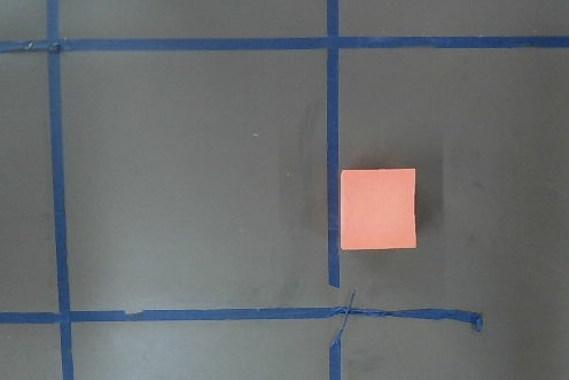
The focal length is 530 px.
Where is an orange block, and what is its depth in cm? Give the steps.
Location: (377, 196)
Edge pixels: (378, 170), (378, 248)
Apparent size = 248 - 170 = 78 px
Actual size ≈ 6.1 cm
Depth = focal length * actual size / apparent size = 530 * 6.1 / 78 = 41.4 cm
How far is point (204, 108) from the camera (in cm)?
46.7
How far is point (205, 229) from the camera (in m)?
0.48
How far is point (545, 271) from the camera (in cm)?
48.6
